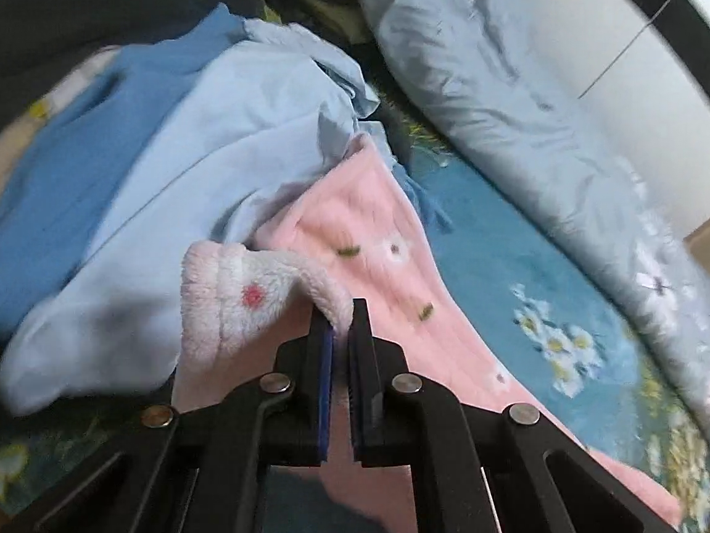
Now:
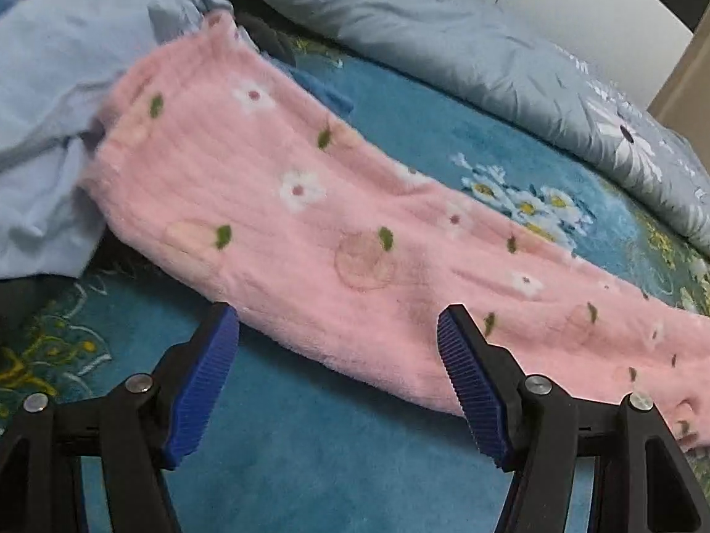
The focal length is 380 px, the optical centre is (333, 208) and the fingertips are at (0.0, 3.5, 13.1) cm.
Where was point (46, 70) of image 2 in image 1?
[223, 177]
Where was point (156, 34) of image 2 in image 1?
[319, 142]
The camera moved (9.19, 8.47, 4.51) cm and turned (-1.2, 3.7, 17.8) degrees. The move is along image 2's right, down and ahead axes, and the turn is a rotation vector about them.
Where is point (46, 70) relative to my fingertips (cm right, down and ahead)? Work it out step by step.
In image 1: (223, 177)
Lens distortion: too large to triangulate
Depth ≈ 16.8 cm
Right of the camera ≈ -17.2 cm
Down from the camera ≈ -8.3 cm
From the fingertips = (right, down, depth) − fingertips = (-17.2, -8.3, 16.8) − (0.0, 3.5, 13.1) = (-17.2, -11.8, 3.7) cm
Between the fingers? no
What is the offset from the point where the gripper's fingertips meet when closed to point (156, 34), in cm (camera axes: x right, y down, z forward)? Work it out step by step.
In image 1: (319, 142)
Lens distortion: too large to triangulate
Depth ≈ 24.7 cm
Right of the camera ≈ -13.6 cm
Down from the camera ≈ -13.4 cm
From the fingertips = (right, down, depth) − fingertips = (-13.6, -13.4, 24.7) − (0.0, 3.5, 13.1) = (-13.6, -16.9, 11.6) cm
Between the fingers? no
